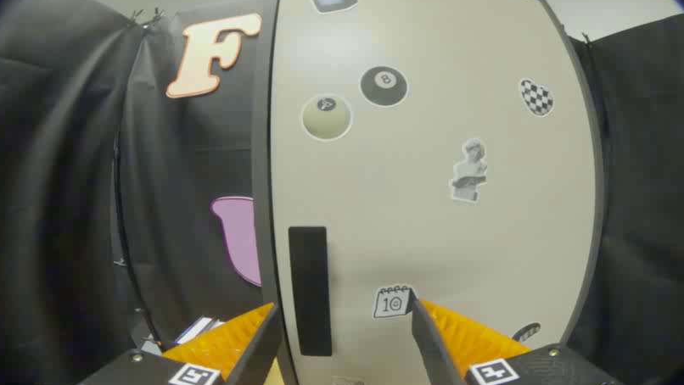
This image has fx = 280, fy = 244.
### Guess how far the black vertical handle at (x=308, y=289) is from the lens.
22.8 centimetres

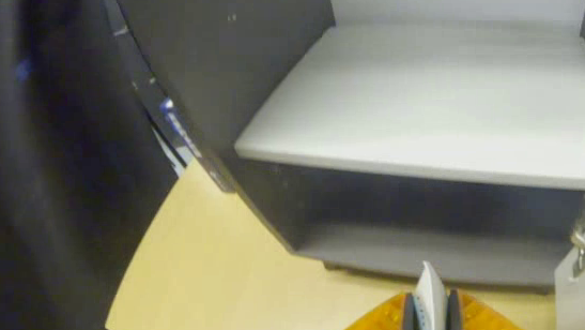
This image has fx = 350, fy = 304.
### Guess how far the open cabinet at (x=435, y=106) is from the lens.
28.4 centimetres

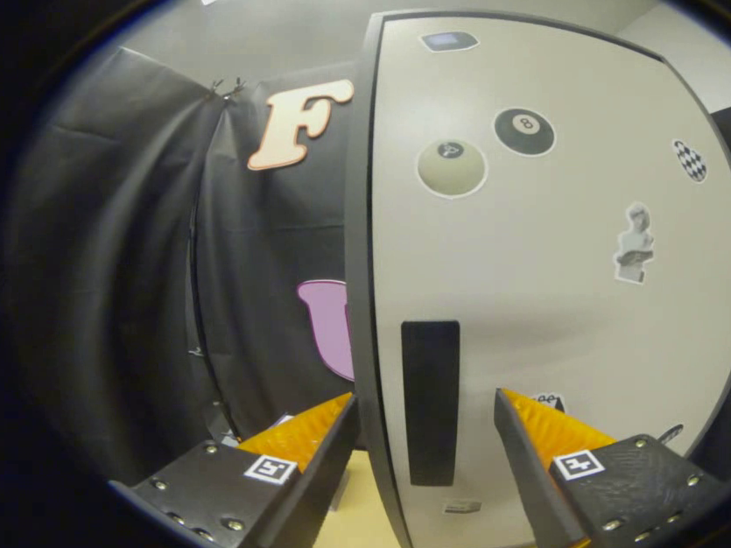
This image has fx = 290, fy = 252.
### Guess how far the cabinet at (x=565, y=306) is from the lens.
14.2 centimetres

